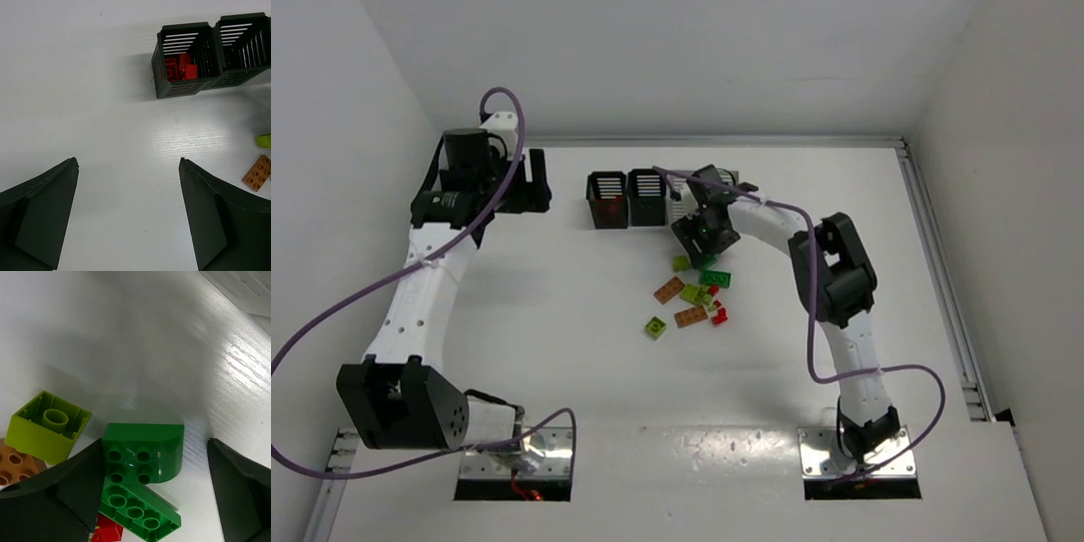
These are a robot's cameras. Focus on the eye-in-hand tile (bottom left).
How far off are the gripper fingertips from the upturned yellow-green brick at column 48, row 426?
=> Approx. 6.4 cm
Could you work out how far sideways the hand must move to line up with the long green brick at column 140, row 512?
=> Left 1.3 cm
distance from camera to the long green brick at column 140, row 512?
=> Approx. 16.0 cm
